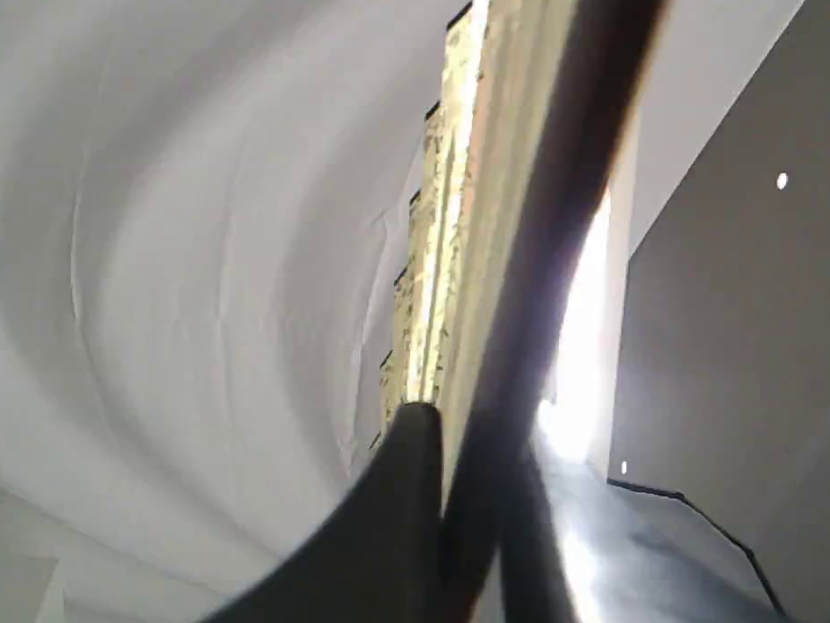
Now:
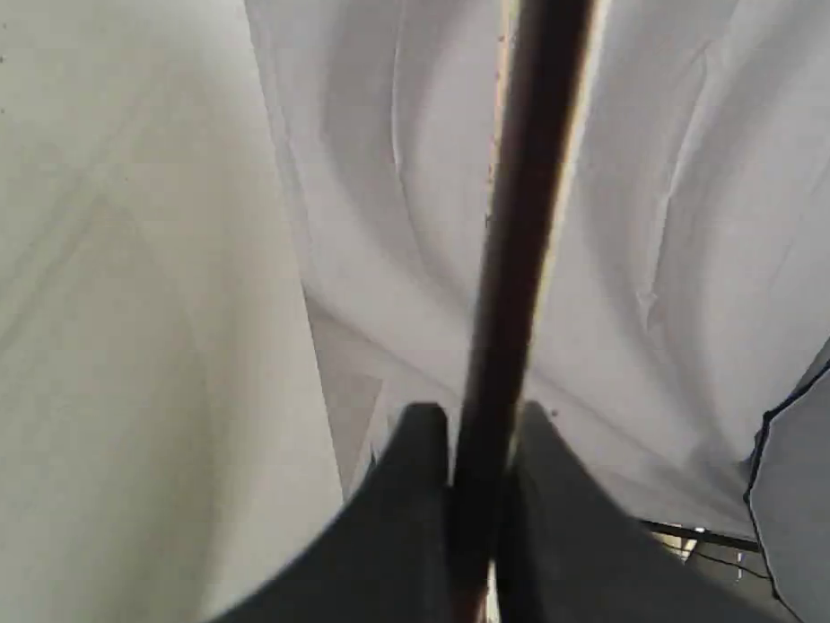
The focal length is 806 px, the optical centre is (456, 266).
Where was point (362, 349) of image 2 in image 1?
[37, 524]
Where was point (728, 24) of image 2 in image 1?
[399, 194]
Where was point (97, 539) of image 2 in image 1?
out of view
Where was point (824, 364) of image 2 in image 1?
hidden
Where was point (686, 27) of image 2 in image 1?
[365, 195]
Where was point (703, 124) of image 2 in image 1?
[385, 280]
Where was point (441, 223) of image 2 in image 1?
[129, 379]
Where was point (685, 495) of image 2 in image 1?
out of view
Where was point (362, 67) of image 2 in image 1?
[37, 221]
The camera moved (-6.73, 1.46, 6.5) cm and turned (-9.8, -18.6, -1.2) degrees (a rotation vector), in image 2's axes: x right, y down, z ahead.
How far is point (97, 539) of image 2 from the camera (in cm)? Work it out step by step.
In image 1: out of view, so can't triangulate
Depth: about 35.6 cm
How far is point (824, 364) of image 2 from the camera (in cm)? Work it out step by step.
In image 1: hidden, so can't triangulate
Depth: about 218.6 cm
